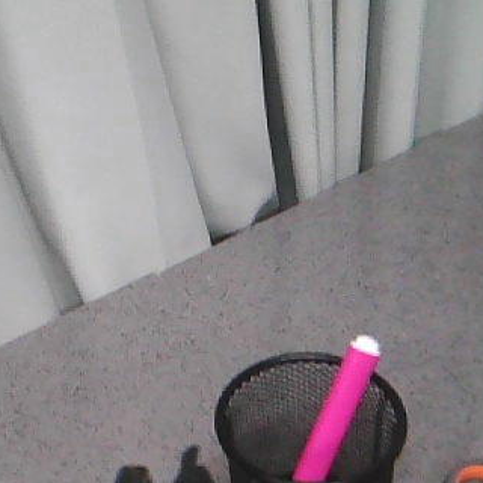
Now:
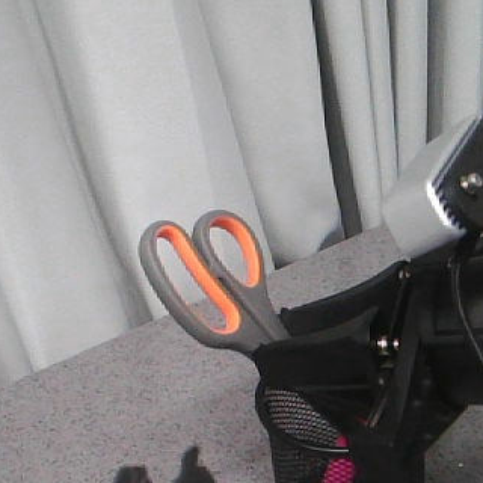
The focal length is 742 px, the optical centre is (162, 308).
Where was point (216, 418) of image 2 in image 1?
[160, 419]
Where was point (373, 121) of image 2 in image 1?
[312, 88]
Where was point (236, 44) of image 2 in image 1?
[171, 2]
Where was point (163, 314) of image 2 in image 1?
[95, 298]
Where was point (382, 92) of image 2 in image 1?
[322, 58]
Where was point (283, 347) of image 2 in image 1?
moved
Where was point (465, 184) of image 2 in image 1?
moved
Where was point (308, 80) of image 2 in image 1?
[247, 43]
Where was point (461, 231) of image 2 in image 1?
moved
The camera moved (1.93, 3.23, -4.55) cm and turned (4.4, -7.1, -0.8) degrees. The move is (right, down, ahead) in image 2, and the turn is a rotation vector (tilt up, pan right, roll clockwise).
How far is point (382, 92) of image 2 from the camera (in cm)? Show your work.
In image 1: (322, 58)
Lens distortion: small
Without the rotation = (322, 58) rotated by (-4.4, 7.1, 0.8) degrees = (420, 115)
Parallax in x = 420 - 382 = 38 px
Pixels from centre = 420 - 162 = 258 px
Depth = (focal length * move right - pixels from centre * move ahead) / parallax = (742 * 1.93 - 258 * (-4.55)) / 38 = (1432.06 - (-1173.9)) / 38 = 2605.96 / 38 = 68.6 cm
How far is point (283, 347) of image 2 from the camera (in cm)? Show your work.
In image 1: it moved, so can't triangulate
Estimated depth ≈ 34.2 cm
